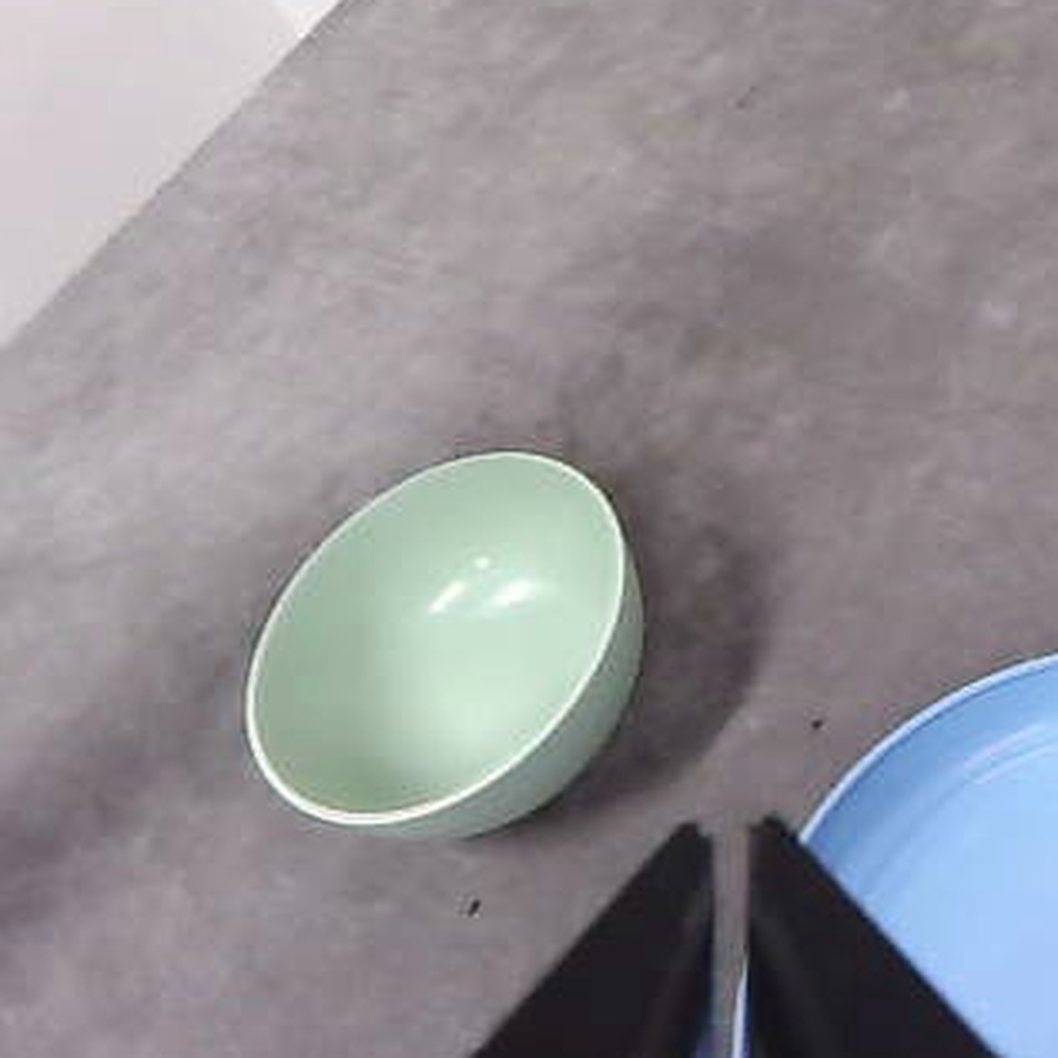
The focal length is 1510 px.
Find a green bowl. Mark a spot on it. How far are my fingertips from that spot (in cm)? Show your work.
Where the fingertips would meet: pixel (735, 873), depth ≈ 12.3 cm
Green bowl: pixel (446, 657), depth ≈ 54.8 cm
Forward = object depth - fingertip depth = 54.8 - 12.3 = 42.5 cm
Right of the fingertips ≈ -10.1 cm
Down from the fingertips ≈ 2.4 cm
Straight-line distance = √(forward² + right² + down²) = √(42.5² + (-10.1)² + 2.4²) = 43.7 cm
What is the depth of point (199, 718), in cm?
58.0
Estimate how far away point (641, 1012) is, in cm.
8.9
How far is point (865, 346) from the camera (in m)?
0.560
